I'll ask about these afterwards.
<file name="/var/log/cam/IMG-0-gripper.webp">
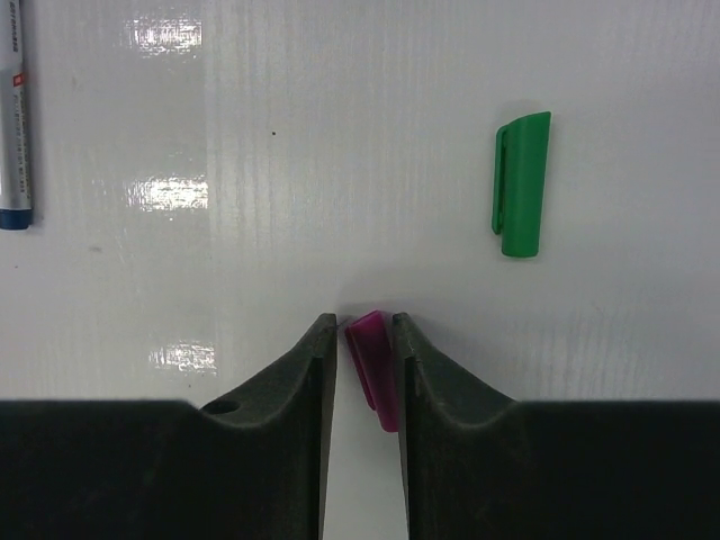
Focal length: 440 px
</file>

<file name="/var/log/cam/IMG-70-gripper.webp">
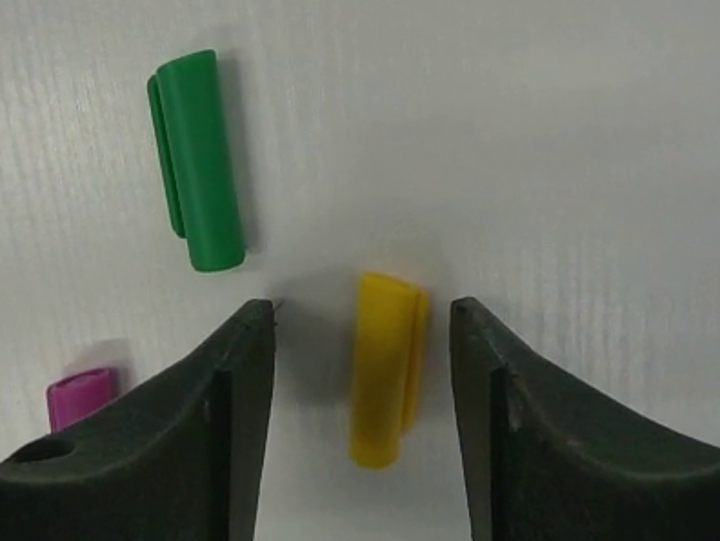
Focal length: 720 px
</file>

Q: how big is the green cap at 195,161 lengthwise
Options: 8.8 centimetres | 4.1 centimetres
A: 4.1 centimetres
